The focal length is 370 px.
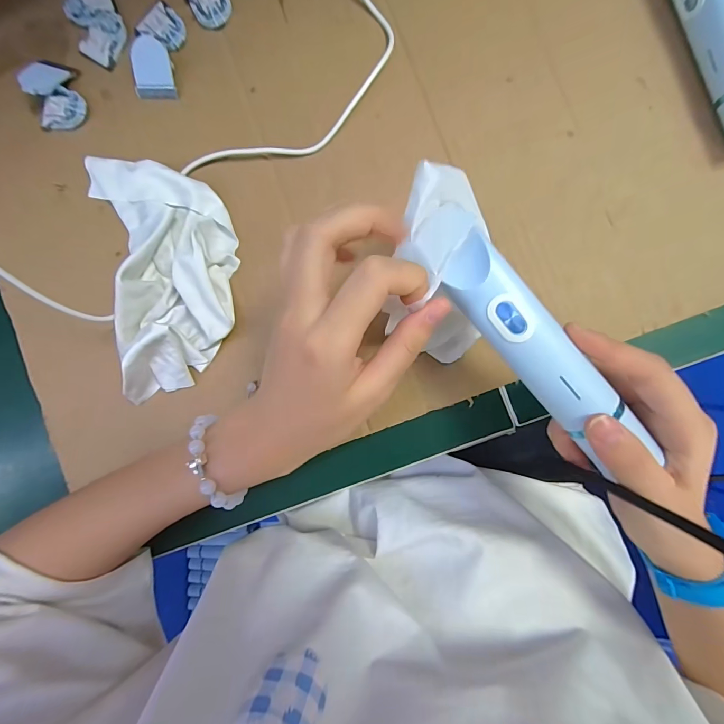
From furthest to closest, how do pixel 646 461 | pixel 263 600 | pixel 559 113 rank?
pixel 559 113, pixel 263 600, pixel 646 461

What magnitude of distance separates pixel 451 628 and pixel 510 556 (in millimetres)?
68

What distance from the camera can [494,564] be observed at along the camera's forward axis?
28.3cm

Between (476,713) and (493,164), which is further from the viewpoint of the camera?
(493,164)

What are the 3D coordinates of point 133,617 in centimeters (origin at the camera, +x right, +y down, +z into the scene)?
(-15.4, 17.3, 25.3)

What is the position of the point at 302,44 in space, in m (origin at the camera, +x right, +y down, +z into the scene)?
(-0.044, -0.233, 0.274)

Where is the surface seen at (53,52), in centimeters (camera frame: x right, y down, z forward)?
(-23.6, -23.6, 28.5)

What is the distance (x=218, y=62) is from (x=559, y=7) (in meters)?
0.25

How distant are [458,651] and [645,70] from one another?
0.42 m

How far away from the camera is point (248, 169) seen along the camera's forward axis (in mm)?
272

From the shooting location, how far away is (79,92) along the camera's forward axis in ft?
0.92

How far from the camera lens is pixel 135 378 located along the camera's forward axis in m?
0.25

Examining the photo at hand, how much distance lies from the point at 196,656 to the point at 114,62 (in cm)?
40.1

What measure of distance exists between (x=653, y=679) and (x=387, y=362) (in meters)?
0.28

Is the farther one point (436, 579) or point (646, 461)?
point (436, 579)

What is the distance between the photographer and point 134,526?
9.06 inches

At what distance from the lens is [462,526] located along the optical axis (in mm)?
294

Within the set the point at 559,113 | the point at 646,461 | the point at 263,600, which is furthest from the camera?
the point at 559,113

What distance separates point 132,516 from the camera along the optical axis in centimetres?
23.1

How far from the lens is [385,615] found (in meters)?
0.25

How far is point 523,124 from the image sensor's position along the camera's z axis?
0.862 feet

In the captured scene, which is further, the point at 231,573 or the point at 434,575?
the point at 434,575

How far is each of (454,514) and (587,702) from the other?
0.408 ft
